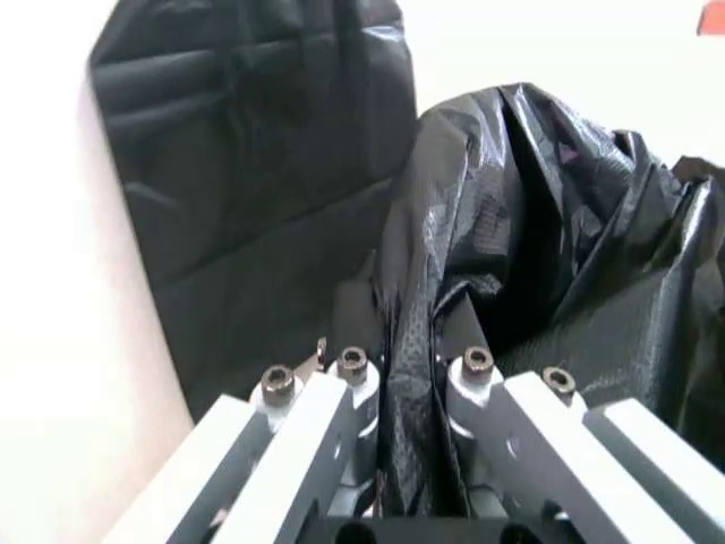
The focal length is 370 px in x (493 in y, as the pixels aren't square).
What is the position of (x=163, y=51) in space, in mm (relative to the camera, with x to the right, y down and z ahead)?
(-138, -117, 255)

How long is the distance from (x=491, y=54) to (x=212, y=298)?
0.458 meters

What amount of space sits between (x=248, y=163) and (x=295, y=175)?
0.046 m

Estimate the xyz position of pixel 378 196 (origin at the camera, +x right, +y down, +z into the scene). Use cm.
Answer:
(2.1, -6.6, 41.4)

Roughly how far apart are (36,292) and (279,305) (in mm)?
181

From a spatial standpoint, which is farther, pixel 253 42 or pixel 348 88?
pixel 348 88

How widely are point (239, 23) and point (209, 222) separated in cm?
11.9

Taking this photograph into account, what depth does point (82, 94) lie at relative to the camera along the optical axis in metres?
0.244

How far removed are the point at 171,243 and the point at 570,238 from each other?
0.268 meters

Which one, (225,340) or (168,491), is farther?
(225,340)

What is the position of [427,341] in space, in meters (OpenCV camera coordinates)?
(0.017, 0.013, 0.096)

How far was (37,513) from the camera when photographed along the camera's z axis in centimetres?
28.6

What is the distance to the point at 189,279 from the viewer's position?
11.75 inches

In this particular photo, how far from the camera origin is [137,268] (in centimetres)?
29.2

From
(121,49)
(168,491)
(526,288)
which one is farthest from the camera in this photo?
(121,49)

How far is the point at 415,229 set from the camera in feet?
0.357

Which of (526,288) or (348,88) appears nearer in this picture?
(526,288)

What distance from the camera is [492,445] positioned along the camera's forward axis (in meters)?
0.081

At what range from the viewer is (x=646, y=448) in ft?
0.216

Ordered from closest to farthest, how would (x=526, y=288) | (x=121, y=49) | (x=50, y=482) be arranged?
(x=526, y=288) → (x=121, y=49) → (x=50, y=482)

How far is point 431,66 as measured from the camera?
0.453 metres

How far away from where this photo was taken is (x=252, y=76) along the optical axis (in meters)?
0.296

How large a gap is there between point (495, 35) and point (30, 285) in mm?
569
